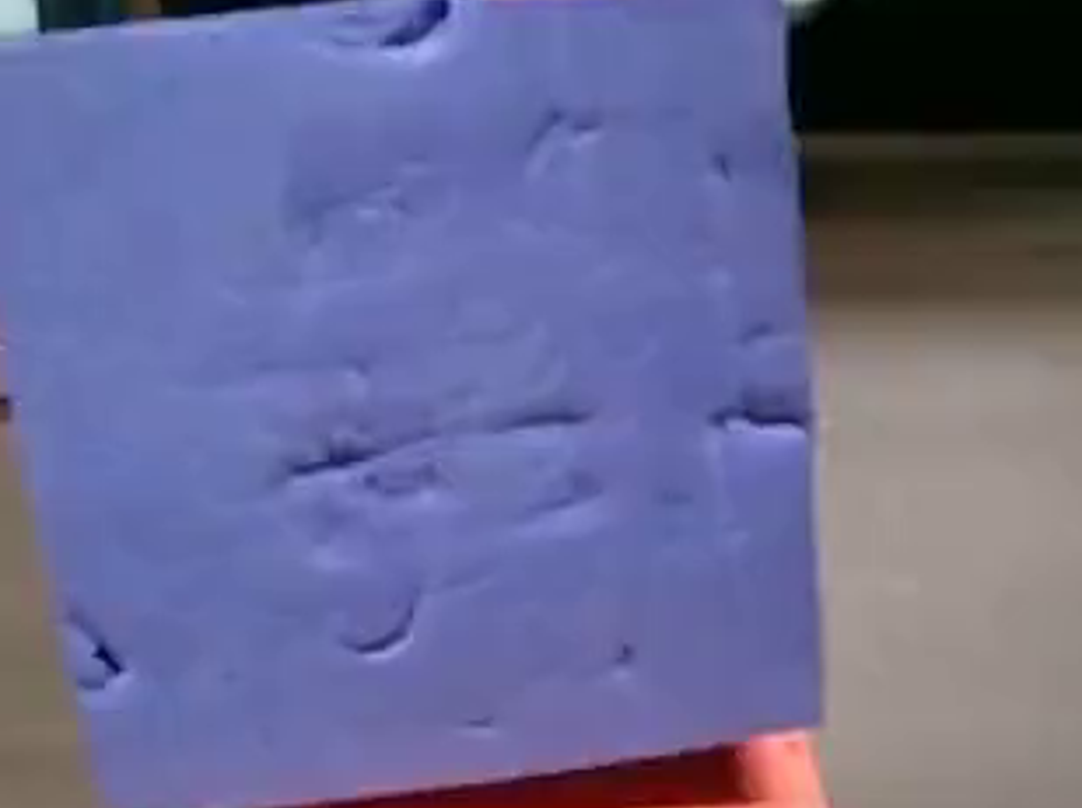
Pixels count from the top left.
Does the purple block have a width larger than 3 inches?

Nope.

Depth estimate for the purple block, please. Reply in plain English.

3.6 inches.

